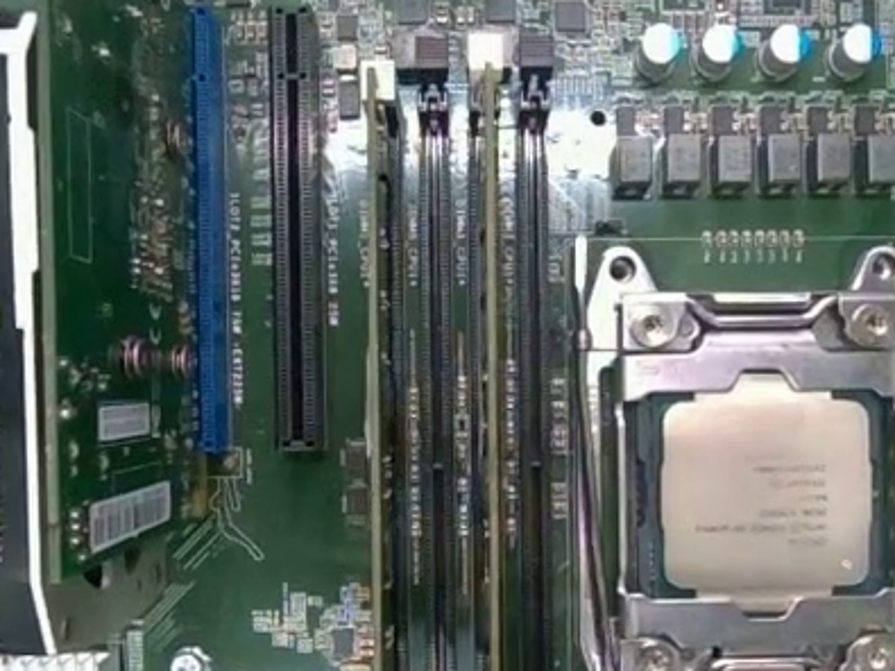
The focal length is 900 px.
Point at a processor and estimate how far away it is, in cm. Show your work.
Location: (769, 499)
Endpoints: (766, 375), (766, 601)
Span in the image = 601 − 375 = 226 px
Physical span ≈ 4.7 cm
Distance = focal length × physical span / span in the image = 900 × 4.7 / 226 = 18.7 cm
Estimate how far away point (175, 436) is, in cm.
16.5
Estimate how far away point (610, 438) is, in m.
0.187
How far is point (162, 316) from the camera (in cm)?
15.8
